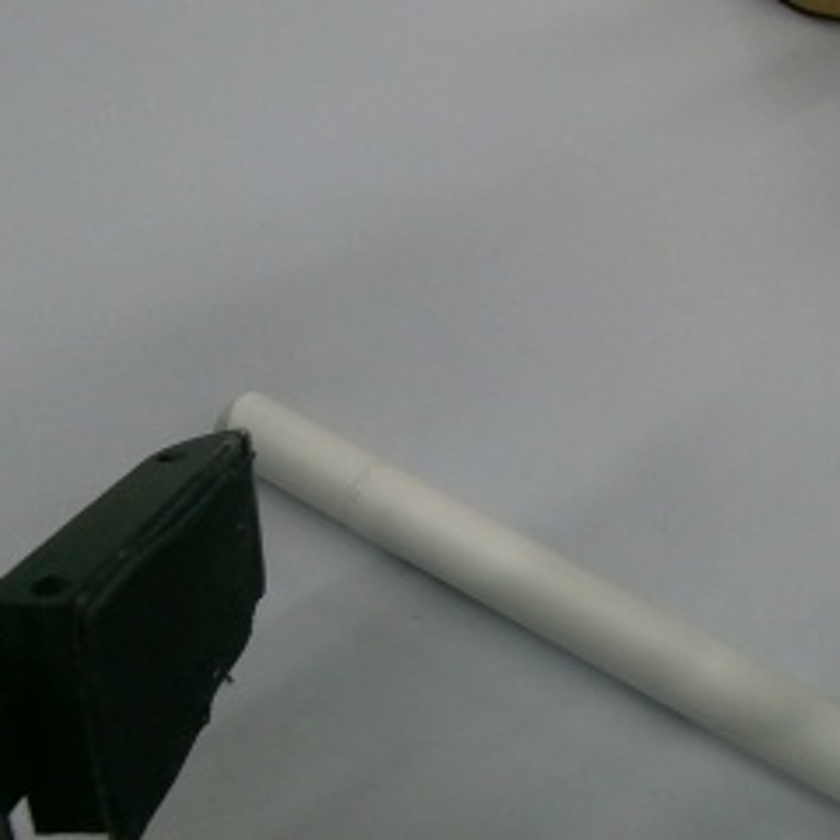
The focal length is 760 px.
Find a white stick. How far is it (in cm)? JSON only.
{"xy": [579, 614], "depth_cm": 11.8}
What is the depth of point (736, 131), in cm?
19.6
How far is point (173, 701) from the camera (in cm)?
6.9
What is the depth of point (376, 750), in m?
0.116
